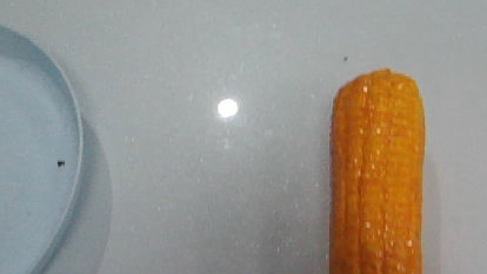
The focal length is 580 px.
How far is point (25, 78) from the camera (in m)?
0.321
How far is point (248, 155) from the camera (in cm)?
29.9
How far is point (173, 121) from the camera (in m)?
0.308
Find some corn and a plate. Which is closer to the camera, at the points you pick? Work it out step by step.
Corn: pixel (377, 119), depth ≈ 25.2 cm
Plate: pixel (8, 131), depth ≈ 30.9 cm
Depths: 25.2 < 30.9
Answer: corn
